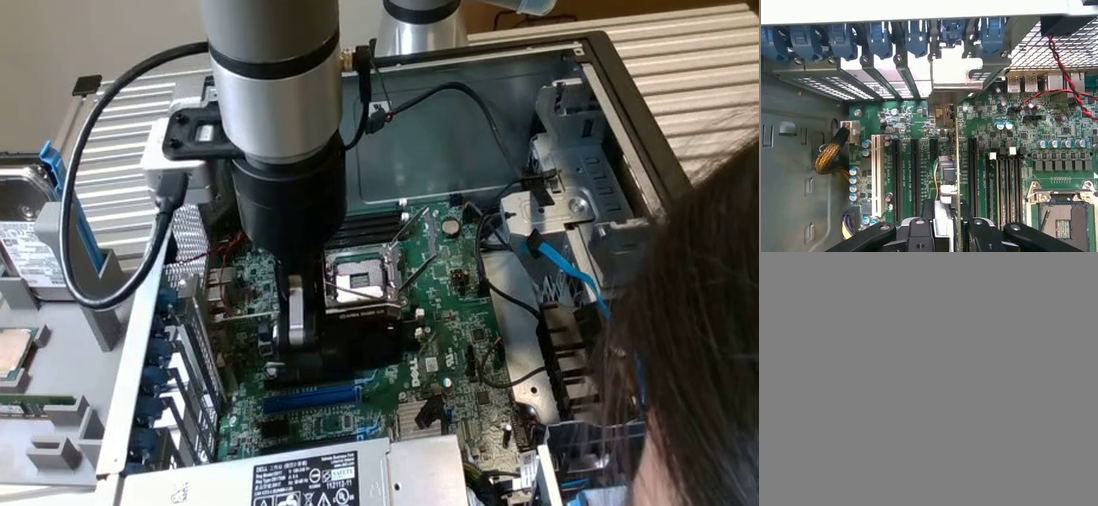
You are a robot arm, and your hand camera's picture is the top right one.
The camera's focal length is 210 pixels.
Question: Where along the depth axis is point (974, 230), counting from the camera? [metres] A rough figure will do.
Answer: Maybe 0.09 m.

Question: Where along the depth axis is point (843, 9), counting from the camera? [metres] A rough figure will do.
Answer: Maybe 0.08 m.

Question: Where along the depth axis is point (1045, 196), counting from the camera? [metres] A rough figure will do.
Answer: Maybe 0.22 m.

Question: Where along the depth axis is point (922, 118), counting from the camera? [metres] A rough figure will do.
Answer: Maybe 0.23 m.

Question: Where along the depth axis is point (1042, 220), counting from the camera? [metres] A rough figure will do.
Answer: Maybe 0.22 m.

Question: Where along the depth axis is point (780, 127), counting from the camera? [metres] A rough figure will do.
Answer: Maybe 0.14 m.

